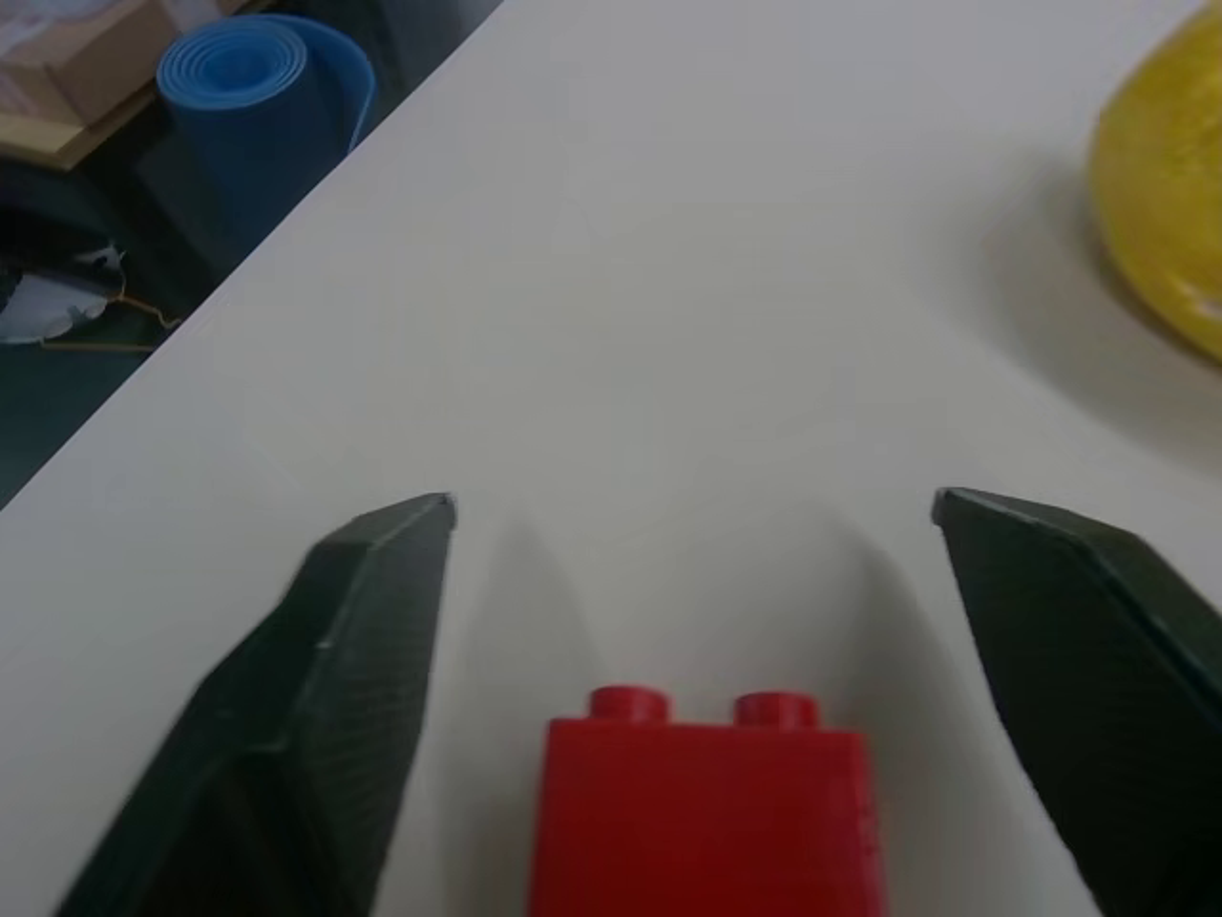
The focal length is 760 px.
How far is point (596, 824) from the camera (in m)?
0.076
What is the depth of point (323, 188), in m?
0.187
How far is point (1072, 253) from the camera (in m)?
0.146
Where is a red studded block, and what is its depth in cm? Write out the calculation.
Position in the image: (701, 812)
Opposite edges: (539, 800), (871, 800)
Size in the image = 871 − 539 = 332 px
Actual size ≈ 3.4 cm
Distance from the camera = focal length × actual size ÷ size in the image = 760 × 3.4 ÷ 332 = 7.8 cm
